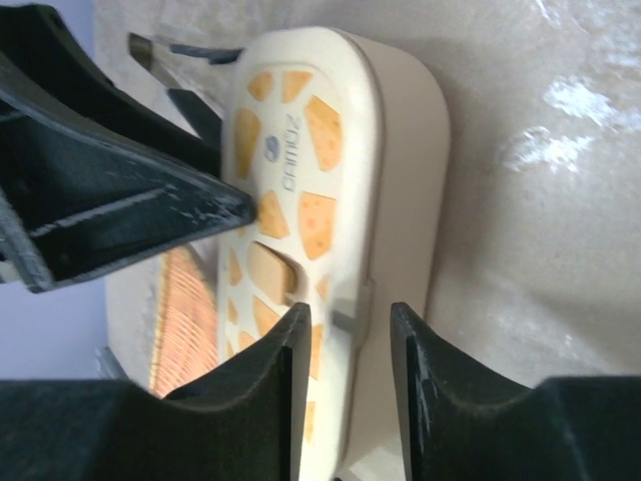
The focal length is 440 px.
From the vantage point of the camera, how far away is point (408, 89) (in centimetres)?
14.6

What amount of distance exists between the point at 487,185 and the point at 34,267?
169mm

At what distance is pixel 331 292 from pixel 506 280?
0.065 meters

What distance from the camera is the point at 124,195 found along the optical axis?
6.81 inches

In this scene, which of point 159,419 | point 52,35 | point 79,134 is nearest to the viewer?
point 159,419

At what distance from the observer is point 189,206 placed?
0.584 ft

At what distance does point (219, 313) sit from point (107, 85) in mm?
120

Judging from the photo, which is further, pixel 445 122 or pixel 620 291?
pixel 445 122

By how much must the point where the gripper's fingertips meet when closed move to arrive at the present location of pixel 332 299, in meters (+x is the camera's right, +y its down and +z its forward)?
(-0.006, -0.007, 0.007)

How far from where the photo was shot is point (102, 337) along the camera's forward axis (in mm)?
671

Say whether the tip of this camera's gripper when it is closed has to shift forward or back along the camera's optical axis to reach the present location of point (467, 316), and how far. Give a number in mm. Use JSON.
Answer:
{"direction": "forward", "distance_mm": 23}

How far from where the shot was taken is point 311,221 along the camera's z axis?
0.522 feet

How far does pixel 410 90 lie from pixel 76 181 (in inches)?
4.97

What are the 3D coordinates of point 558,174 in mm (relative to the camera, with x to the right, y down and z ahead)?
(79, -22, 137)

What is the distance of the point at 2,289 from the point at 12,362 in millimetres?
110

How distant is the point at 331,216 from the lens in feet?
0.493

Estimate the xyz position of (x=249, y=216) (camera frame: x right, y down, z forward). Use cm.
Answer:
(-2.9, -1.0, 18.4)

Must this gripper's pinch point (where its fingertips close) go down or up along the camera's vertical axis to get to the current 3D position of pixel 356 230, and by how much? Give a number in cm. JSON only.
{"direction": "up", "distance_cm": 3.1}

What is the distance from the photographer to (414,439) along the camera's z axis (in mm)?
97

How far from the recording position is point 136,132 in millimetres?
210

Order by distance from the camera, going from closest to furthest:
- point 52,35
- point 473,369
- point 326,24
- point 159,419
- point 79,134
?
point 159,419
point 473,369
point 79,134
point 52,35
point 326,24

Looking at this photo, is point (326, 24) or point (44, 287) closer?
point (44, 287)

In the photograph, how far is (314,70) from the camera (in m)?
0.149

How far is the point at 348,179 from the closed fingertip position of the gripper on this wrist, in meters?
0.048

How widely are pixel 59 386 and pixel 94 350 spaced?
28.50 inches

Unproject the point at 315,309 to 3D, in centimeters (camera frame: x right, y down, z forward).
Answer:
(-0.1, 2.5, 16.2)

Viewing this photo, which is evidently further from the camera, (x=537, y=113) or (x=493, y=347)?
(x=493, y=347)
